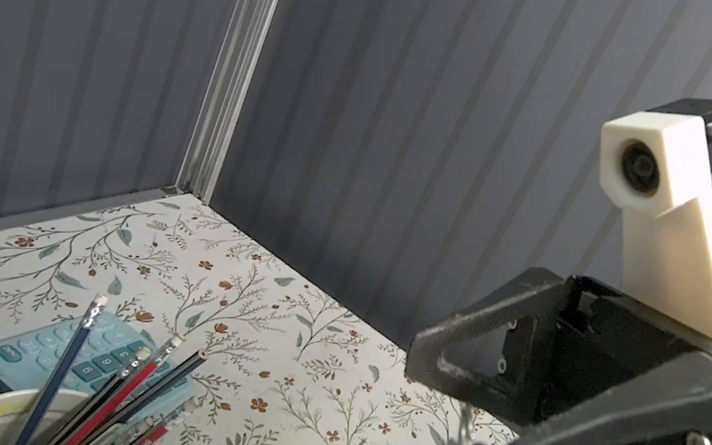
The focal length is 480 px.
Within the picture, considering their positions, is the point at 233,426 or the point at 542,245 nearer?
the point at 233,426

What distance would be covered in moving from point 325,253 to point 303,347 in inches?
7.46

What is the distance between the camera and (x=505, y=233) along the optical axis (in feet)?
2.060

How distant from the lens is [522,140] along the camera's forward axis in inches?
23.35

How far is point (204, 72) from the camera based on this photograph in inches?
29.53

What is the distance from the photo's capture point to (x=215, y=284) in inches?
25.58

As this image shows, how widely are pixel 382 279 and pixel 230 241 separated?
0.219 m

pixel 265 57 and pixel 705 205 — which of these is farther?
pixel 265 57

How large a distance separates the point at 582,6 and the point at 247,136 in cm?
52.3

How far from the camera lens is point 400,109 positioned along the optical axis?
0.666 m

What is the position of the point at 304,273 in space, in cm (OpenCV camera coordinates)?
(-7.2, 7.4, 79.9)

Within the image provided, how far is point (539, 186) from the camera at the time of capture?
59.4 cm

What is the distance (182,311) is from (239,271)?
0.352 feet

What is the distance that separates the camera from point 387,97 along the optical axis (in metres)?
0.673

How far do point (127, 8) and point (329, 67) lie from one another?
24.0 cm

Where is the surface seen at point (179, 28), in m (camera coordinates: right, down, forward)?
(-0.218, -0.236, 0.675)

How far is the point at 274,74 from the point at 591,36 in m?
0.457

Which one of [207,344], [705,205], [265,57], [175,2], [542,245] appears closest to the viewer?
[705,205]

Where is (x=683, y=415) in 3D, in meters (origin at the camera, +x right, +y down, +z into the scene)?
(0.096, 0.054, 0.127)

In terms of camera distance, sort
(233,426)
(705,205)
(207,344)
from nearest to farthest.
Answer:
1. (705,205)
2. (233,426)
3. (207,344)

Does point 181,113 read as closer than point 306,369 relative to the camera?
No

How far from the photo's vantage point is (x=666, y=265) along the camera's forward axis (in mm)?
163

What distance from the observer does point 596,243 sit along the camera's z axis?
57.2cm
